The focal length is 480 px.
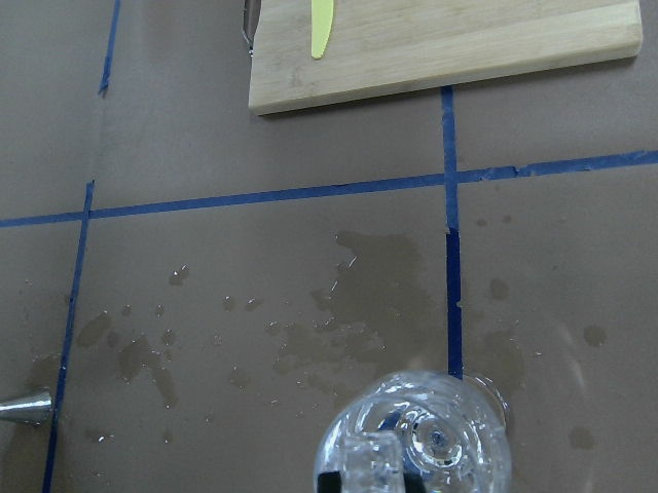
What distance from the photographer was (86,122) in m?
0.566

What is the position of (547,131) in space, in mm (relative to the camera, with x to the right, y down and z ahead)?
(169, -88, 369)

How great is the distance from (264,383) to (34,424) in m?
0.275

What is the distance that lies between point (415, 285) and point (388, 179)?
0.312 feet

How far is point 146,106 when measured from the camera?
1.756 feet

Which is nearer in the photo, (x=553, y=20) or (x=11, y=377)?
(x=553, y=20)

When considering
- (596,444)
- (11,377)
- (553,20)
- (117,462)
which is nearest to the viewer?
(596,444)

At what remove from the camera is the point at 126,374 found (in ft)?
1.529

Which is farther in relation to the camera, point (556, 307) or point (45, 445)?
point (45, 445)

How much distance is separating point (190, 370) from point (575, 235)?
344 mm

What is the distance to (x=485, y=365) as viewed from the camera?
0.350 metres

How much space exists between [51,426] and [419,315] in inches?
15.59

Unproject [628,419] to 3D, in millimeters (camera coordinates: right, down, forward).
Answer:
(196, 115, 311)

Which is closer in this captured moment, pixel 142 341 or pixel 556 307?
pixel 556 307

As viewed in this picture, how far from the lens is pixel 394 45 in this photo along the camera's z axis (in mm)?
416

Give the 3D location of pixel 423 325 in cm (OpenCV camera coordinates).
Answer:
(7.3, 6.3, 37.2)

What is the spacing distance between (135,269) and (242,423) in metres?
0.197

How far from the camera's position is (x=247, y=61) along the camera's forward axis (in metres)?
0.495

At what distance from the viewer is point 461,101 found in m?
0.400

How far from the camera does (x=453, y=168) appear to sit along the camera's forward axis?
0.390m

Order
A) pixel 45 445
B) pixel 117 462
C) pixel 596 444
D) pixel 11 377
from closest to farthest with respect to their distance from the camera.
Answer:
pixel 596 444, pixel 117 462, pixel 45 445, pixel 11 377

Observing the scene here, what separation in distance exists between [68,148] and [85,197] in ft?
0.253

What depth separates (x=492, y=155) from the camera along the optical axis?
0.380m
